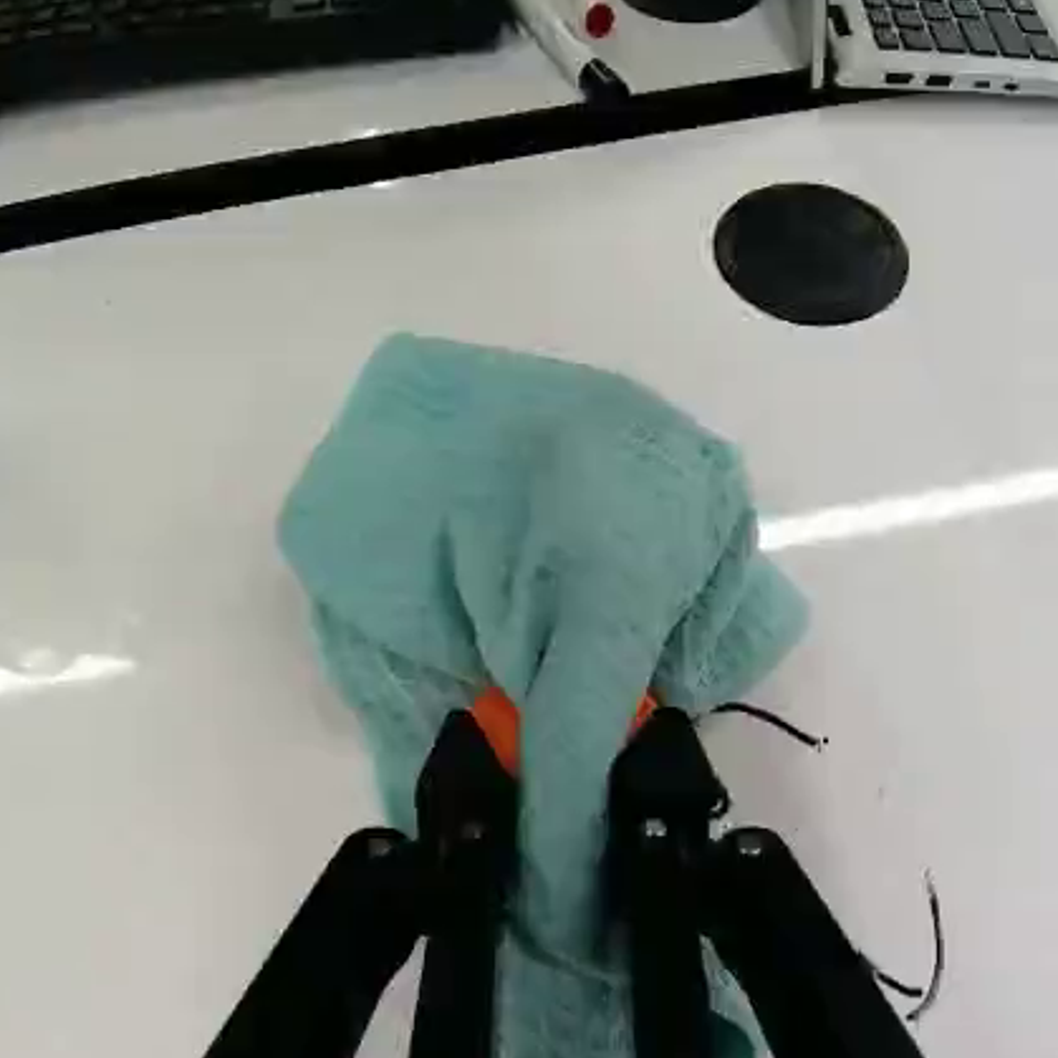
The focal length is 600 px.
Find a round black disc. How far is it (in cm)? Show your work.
Pixel: (806, 251)
Opposite edges: (715, 255), (905, 255)
Size in pixels = 905 − 715 = 190 px
Real size ≈ 8.9 cm
Distance = focal length × real size ÷ size in pixels = 600 × 8.9 ÷ 190 = 28.1 cm
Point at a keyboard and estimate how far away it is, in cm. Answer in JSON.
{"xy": [925, 3], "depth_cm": 32.3}
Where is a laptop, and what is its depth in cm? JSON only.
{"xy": [1054, 29], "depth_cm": 31.9}
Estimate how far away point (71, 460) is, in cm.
24.9
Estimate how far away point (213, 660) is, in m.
0.220
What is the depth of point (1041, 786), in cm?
20.3
